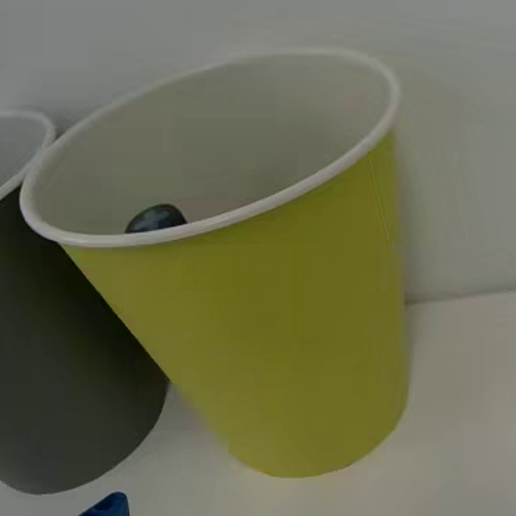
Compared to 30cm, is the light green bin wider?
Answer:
No
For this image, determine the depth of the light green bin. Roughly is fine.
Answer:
28cm
